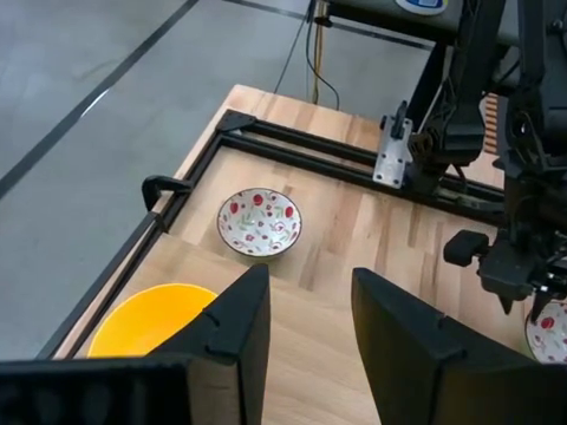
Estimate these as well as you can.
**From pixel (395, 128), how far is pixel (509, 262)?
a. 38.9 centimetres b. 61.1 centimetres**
a

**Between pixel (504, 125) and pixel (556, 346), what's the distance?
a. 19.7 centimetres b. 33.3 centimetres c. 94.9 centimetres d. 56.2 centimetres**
b

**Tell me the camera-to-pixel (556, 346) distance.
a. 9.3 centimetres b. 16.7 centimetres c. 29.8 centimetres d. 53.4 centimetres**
d

